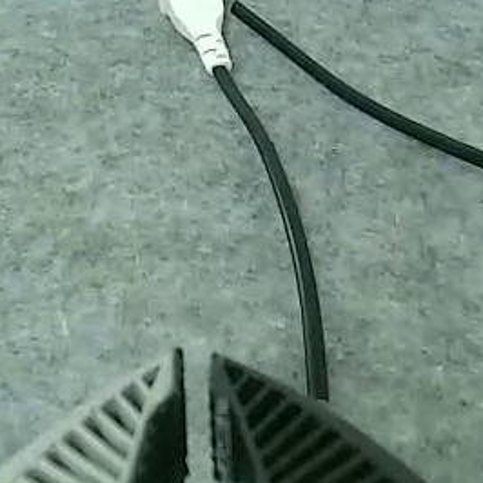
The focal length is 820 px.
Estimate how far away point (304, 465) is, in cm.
10.2
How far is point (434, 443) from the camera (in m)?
0.215
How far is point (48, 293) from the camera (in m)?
0.232
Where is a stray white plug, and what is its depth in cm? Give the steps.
Pixel: (191, 2)
Endpoints: (171, 20), (224, 14)
Size in pixels = sqrt((224 - 171)^2 + (20 - 14)^2) = 53 px
Real size ≈ 1.9 cm
Depth = focal length * real size / size in pixels = 820 * 1.9 / 53 = 29.4 cm
